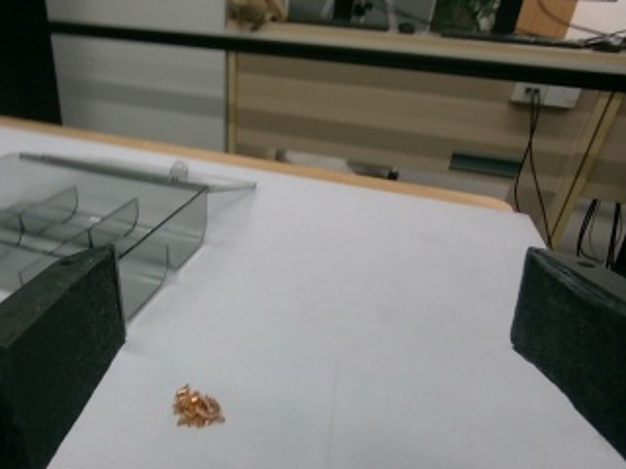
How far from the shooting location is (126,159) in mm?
474

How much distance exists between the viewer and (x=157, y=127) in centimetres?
150.6

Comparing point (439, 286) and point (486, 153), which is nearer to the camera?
point (439, 286)

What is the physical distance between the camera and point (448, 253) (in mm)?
360

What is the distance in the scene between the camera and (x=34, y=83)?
1.27m

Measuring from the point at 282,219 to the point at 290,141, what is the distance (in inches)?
44.53

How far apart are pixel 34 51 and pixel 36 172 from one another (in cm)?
121.1

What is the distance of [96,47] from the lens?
56.14 inches

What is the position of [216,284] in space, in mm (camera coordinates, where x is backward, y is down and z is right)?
(-283, 34, -66)

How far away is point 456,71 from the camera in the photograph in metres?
0.99

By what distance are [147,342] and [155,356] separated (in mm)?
12

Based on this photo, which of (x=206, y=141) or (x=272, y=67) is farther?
(x=206, y=141)

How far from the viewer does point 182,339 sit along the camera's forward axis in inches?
9.17

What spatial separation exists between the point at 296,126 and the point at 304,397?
1308 mm

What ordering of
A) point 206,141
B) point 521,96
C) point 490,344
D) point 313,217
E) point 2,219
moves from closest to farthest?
point 490,344, point 2,219, point 313,217, point 521,96, point 206,141

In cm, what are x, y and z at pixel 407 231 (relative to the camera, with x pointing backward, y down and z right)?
(-38.7, -0.3, 8.4)

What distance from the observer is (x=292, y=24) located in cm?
136.4

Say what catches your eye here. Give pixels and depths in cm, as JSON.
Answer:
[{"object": "box", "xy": [53, 229], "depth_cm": 30.8}]
